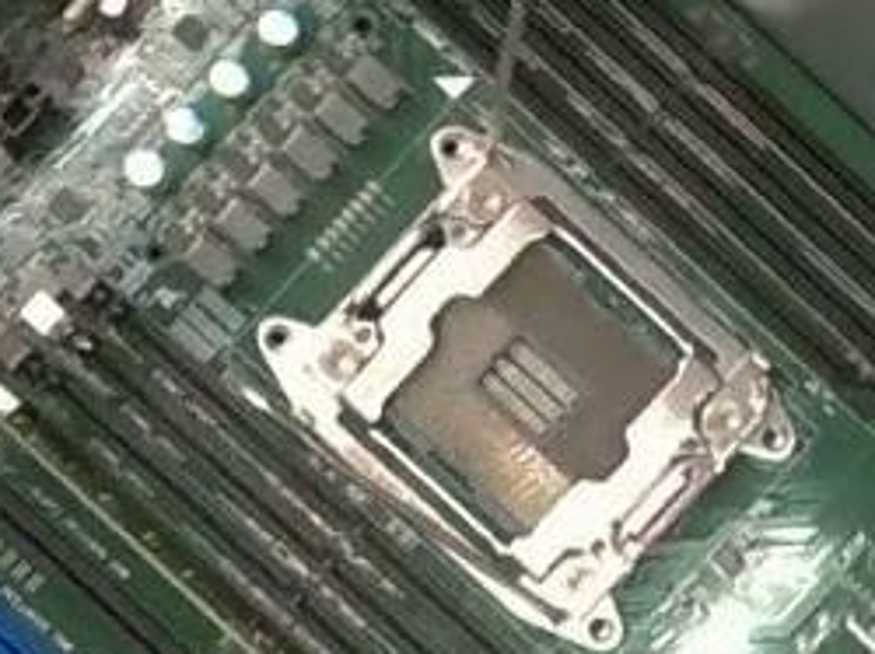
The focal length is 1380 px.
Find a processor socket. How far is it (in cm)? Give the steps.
Position in the image: (519, 379)
Endpoints: (384, 255), (674, 518)
Apparent size = sqrt((674 - 384)**2 + (518 - 255)**2) = 391 px
Real size ~ 8.4 cm
Depth = focal length * real size / apparent size = 1380 * 8.4 / 391 = 29.6 cm
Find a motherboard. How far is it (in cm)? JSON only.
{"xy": [348, 327], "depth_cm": 29.6}
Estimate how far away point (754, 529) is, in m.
0.30
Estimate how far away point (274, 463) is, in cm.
29.7
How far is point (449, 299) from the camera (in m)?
0.29
